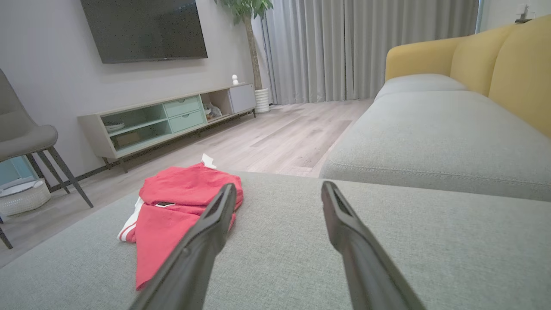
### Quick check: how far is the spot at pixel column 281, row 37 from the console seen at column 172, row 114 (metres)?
Roughly 2.480 metres

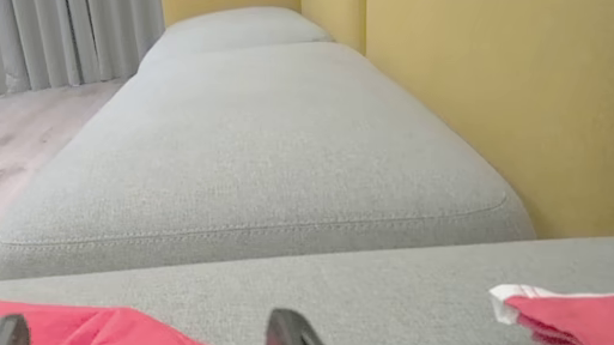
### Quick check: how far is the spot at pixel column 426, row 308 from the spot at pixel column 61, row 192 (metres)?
Roughly 0.441 metres

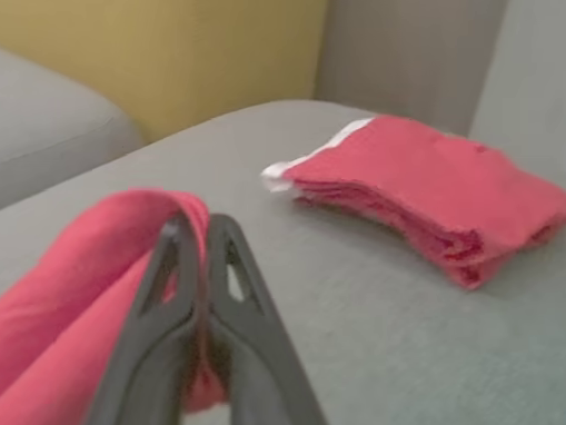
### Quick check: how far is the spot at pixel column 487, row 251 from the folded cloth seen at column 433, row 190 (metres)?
Roughly 0.055 metres

